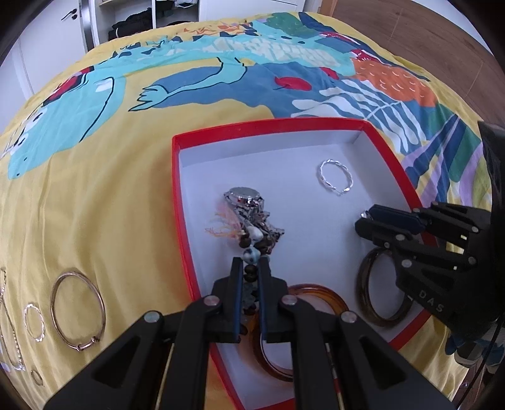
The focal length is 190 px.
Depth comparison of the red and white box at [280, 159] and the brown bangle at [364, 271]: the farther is the red and white box.
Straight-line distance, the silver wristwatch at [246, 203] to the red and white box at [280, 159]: 2.3 inches.
